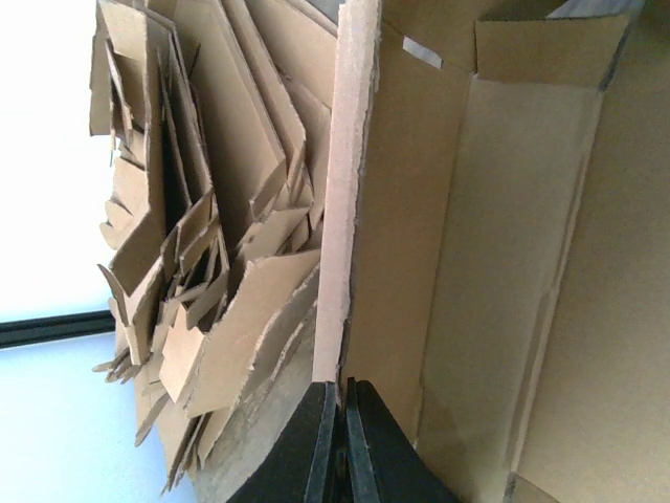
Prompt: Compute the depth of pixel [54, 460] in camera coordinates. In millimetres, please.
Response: 543 millimetres.

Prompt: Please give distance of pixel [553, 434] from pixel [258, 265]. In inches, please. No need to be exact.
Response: roughly 6 inches

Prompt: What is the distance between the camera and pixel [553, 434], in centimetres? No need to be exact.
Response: I'd say 16 centimetres.

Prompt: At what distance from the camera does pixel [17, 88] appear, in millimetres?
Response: It's about 423 millimetres away.

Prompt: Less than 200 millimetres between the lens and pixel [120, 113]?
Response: no

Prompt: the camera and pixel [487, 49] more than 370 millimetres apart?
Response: no

